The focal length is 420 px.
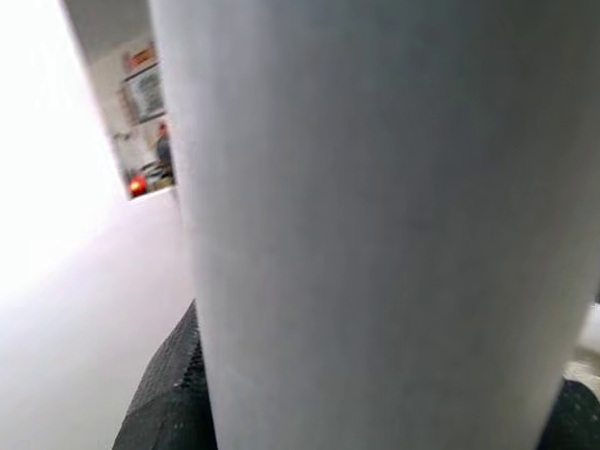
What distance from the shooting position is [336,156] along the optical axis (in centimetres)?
4.3

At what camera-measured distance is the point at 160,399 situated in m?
0.062

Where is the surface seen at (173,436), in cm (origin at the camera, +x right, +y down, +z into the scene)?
(-1.8, 2.9, 5.9)

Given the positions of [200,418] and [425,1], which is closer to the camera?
[425,1]

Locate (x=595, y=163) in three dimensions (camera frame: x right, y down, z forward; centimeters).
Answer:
(3.2, -0.7, 4.5)

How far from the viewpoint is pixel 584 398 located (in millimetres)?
68

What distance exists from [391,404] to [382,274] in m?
0.020

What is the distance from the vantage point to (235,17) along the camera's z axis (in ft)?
0.138

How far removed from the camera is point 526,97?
0.131 feet

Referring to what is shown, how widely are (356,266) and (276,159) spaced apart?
0.58 inches

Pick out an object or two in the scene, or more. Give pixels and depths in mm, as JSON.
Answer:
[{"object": "leg", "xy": [380, 225], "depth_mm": 45}]

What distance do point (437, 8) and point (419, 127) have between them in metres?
0.010

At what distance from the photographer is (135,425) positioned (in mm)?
60

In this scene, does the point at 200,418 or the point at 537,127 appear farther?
the point at 200,418

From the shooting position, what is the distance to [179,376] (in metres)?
0.064

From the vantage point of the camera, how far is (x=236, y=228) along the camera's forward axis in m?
0.052
